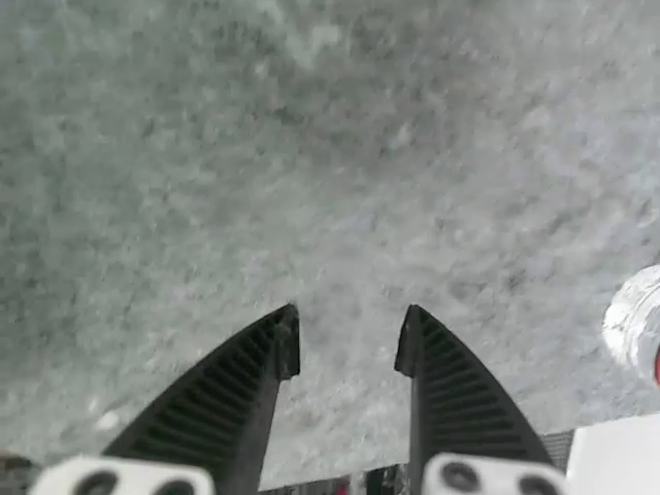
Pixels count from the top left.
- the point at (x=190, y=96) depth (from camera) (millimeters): 157
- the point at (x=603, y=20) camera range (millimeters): 195
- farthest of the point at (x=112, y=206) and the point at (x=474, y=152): point at (x=474, y=152)
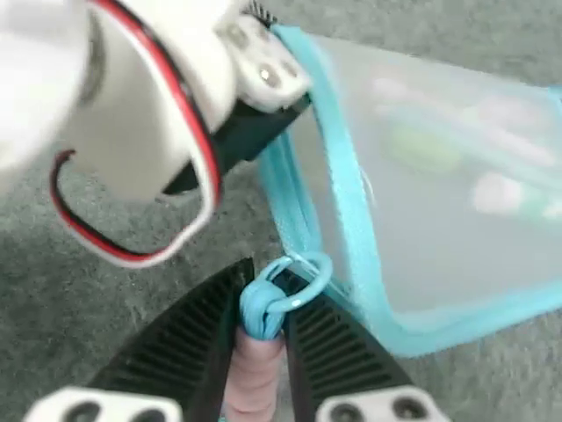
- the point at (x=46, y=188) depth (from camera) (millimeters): 213
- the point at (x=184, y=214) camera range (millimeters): 224
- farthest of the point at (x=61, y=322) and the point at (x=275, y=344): point at (x=61, y=322)
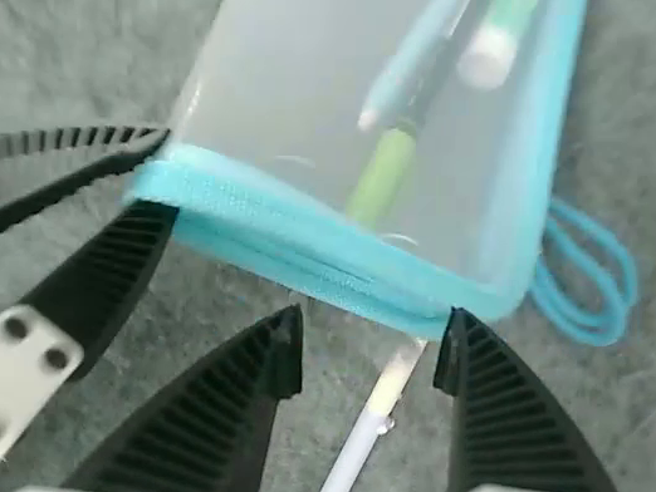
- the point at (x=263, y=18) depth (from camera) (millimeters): 229
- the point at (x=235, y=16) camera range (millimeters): 230
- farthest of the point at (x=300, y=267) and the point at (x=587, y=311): point at (x=587, y=311)
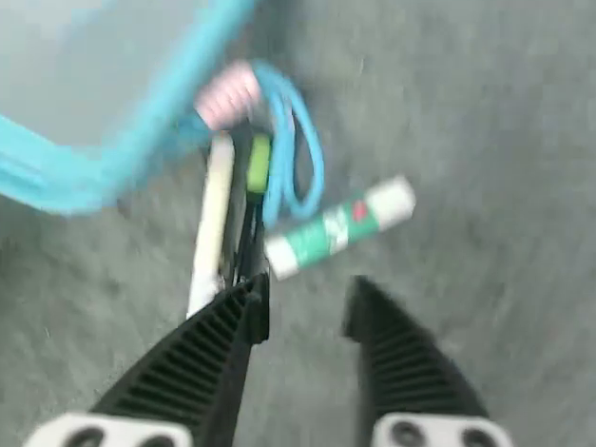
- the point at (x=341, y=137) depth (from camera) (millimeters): 252
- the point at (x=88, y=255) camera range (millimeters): 235
